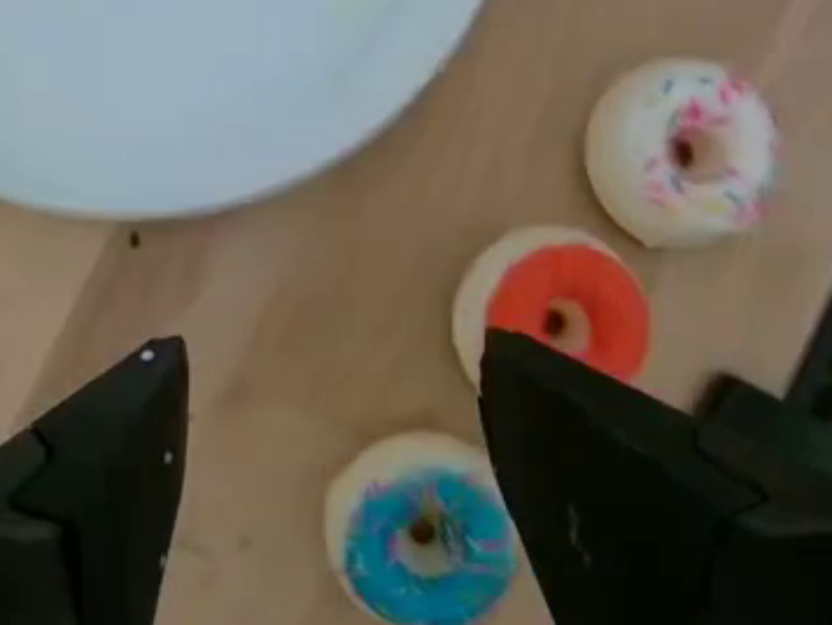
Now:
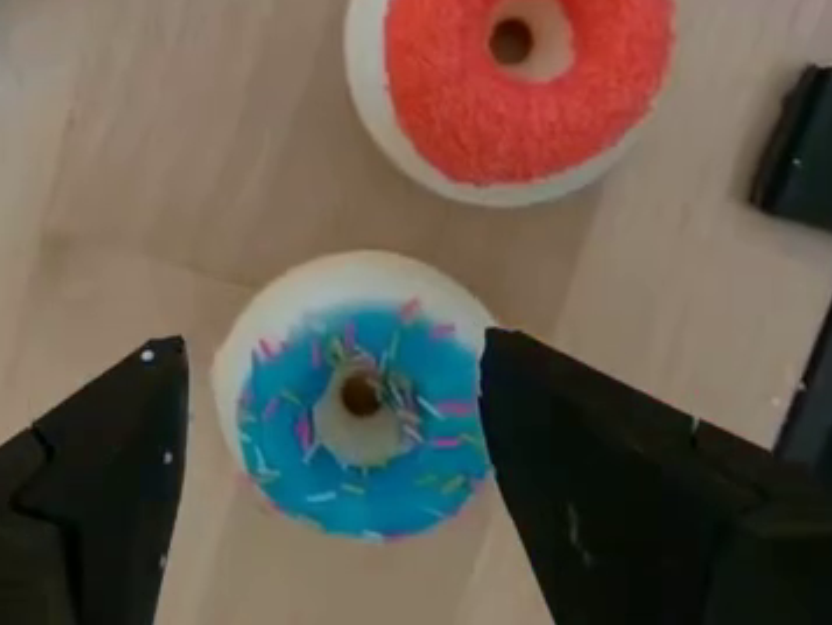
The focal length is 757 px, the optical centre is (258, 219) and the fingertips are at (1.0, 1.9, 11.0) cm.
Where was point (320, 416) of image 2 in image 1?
[399, 538]
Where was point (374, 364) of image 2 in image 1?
[443, 511]
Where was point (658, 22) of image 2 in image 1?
[642, 328]
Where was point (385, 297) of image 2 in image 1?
[462, 467]
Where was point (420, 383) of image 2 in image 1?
[469, 527]
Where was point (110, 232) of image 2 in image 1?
[276, 389]
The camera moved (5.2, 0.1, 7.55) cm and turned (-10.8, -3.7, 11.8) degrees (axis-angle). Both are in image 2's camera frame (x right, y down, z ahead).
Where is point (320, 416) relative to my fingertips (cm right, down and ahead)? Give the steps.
In image 1: (399, 538)
Lens distortion: small
With the camera's turn undone = (399, 538) rotated by (10.8, 3.7, -11.8) degrees = (487, 347)
Shift in x = 487 - 320 = 167 px
Pixels from centre = 487 - 258 = 229 px
Depth = (focal length × move right - pixels from centre × move ahead) / shift = (757 × 5.2 - 229 × 7.55) / 167 = (3936.4 - 1728.95) / 167 = 2207.45 / 167 = 13.2 cm
Right of the camera = (x - centre x) × depth / focal length = (320 - 258) × 13.2 / 757 = 1.1 cm
Down from the camera = (y - centre y) × depth / focal length = (416 - 219) × 13.2 / 757 = 3.4 cm
From the fingertips = (right, down, depth) - fingertips = (1.1, 3.4, 13.2) - (1.0, 1.9, 11.0) = (0.1, 1.5, 2.2) cm
Between the fingers? no
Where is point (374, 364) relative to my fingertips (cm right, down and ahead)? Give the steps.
In image 1: (443, 511)
Lens distortion: small
With the camera's turn undone = (443, 511) rotated by (10.8, 3.7, -11.8) degrees = (526, 315)
Shift in x = 526 - 374 = 152 px
Pixels from centre = 526 - 258 = 268 px
Depth = (focal length × move right - pixels from centre × move ahead) / shift = (757 × 5.2 - 268 × 7.55) / 152 = (3936.4 - 2023.4) / 152 = 1913 / 152 = 12.6 cm
Right of the camera = (x - centre x) × depth / focal length = (374 - 258) × 12.6 / 757 = 1.9 cm
Down from the camera = (y - centre y) × depth / focal length = (364 - 219) × 12.6 / 757 = 2.4 cm
From the fingertips = (right, down, depth) - fingertips = (1.9, 2.4, 12.6) - (1.0, 1.9, 11.0) = (0.9, 0.5, 1.6) cm
Between the fingers? maybe
